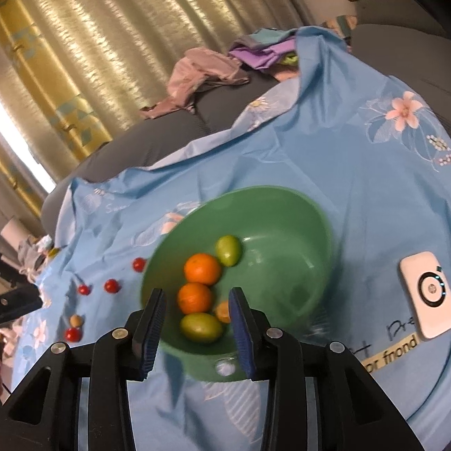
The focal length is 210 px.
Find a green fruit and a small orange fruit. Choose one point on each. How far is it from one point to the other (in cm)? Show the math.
Green fruit: pixel (228, 246), depth ≈ 27.8 cm
Small orange fruit: pixel (203, 268), depth ≈ 26.5 cm
Gap across the image ≈ 4.3 cm
Depth gap = 27.8 − 26.5 = 1.3 cm
Total distance = √(gap across the image² + depth gap²) = √(4.3² + 1.3²) = 4.5 cm
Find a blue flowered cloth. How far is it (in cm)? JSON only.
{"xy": [345, 135], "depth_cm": 37.0}
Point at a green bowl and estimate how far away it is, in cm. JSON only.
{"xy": [282, 271], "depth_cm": 23.3}
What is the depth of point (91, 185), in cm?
61.0
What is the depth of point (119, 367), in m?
0.060
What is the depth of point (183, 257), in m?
0.289
